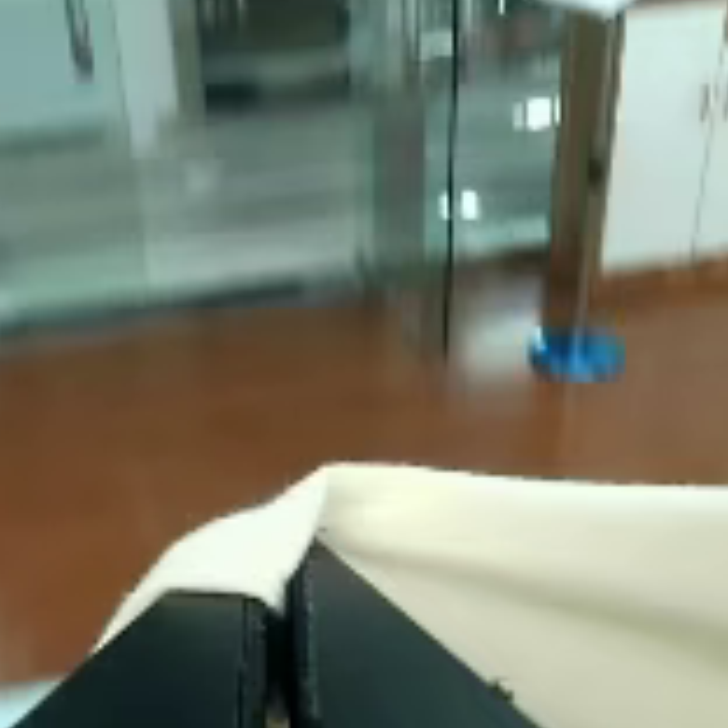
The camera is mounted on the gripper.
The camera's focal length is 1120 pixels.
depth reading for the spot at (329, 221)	3.31 m
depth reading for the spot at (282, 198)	3.24 m
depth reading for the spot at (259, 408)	2.84 m
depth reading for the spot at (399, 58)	2.98 m
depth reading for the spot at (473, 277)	3.49 m
